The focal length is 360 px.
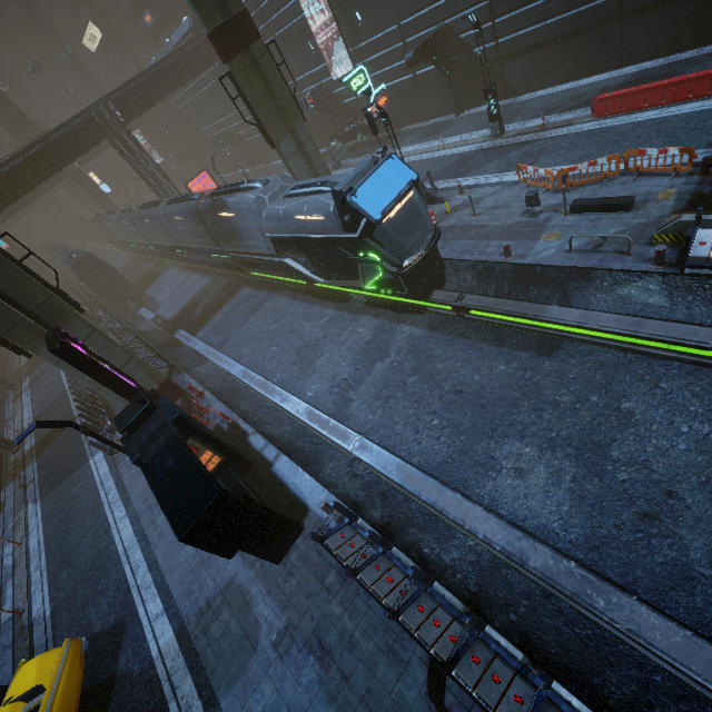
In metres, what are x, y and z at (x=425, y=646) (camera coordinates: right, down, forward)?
(1.22, 5.11, 6.26)

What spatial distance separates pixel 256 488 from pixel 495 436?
766 cm

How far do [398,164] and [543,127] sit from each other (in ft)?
36.7

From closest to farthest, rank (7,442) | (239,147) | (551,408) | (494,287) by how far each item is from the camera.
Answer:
(551,408) < (494,287) < (7,442) < (239,147)

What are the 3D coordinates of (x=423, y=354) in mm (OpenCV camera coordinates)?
(2549, -63, 13484)

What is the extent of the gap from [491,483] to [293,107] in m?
19.0

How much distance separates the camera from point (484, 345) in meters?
12.4

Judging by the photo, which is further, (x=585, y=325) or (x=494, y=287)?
(x=494, y=287)

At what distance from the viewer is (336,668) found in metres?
7.50

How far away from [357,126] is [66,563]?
31.9 metres

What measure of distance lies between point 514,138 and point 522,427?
16.3 metres

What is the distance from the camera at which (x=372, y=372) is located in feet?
46.4

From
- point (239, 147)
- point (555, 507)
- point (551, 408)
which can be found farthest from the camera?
point (239, 147)

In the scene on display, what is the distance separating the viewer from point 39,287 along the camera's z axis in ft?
43.1

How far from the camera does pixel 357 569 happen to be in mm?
7785

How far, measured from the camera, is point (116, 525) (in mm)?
13656

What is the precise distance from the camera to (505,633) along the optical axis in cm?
677

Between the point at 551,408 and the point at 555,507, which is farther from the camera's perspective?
the point at 551,408

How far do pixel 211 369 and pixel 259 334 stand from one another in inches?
129

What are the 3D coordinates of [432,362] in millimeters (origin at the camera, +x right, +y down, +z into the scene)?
(2791, 224, 13039)

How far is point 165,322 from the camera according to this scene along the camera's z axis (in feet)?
85.9

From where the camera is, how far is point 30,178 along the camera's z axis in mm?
26922
